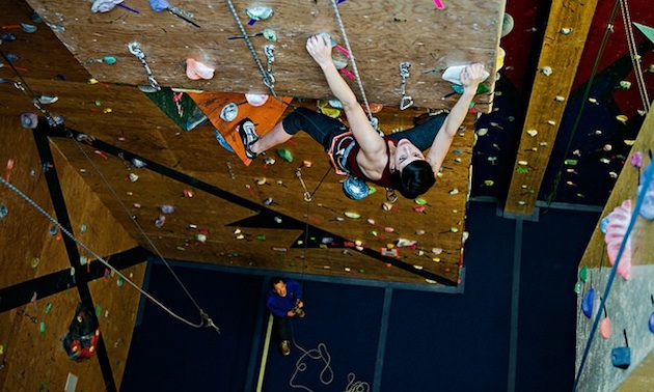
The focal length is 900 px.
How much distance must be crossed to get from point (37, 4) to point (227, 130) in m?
1.36

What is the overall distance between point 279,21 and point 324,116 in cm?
104

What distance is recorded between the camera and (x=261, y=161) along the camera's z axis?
5105mm

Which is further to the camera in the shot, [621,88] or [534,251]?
[534,251]

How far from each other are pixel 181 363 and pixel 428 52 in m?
3.96

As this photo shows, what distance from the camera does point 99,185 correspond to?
5938mm

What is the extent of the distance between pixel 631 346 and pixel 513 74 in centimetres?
248

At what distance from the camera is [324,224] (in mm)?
5820

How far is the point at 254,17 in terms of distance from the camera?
10.6 feet

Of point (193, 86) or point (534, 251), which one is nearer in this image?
point (193, 86)

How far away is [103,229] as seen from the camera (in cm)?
620

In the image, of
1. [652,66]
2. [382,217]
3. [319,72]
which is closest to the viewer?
[319,72]

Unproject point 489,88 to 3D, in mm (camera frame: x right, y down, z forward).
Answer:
(635, -420, 3500)

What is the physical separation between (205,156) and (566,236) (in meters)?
2.74

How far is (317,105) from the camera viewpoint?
426cm

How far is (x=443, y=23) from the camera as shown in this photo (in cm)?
307

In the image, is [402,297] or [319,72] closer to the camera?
[319,72]

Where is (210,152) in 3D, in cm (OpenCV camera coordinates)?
(-67, -25, 511)

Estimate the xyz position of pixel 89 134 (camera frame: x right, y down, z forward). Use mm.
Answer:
(-1392, -362, 5258)

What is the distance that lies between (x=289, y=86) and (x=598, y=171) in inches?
114

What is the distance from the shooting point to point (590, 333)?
3.25 metres

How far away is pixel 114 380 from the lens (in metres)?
6.45

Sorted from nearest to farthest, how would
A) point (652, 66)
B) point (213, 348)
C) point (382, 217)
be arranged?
point (652, 66) < point (382, 217) < point (213, 348)
